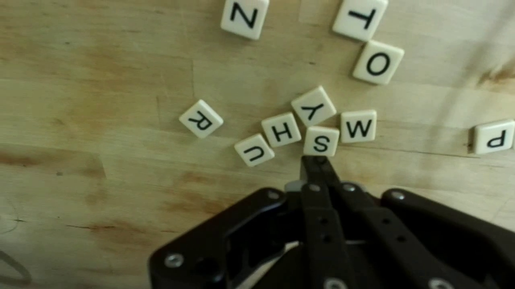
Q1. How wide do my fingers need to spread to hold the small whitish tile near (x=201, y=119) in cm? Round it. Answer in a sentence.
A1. The small whitish tile near (x=201, y=119) has a width of 2 cm.

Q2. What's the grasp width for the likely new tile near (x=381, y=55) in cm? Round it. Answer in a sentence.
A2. The width of the likely new tile near (x=381, y=55) is 2 cm.

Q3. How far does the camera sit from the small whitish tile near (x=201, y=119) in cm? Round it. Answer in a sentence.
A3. In this image, the depth of the small whitish tile near (x=201, y=119) is roughly 17 cm.

